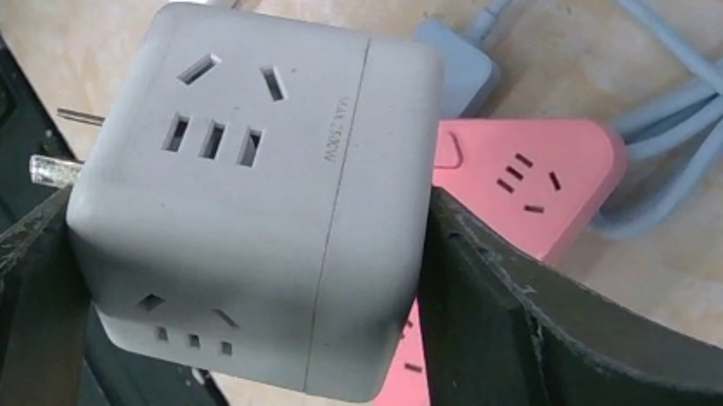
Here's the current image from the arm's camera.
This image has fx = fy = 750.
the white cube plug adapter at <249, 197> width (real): 5.4cm.
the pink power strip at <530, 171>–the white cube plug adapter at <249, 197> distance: 20.6cm.
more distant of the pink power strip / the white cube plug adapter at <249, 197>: The pink power strip.
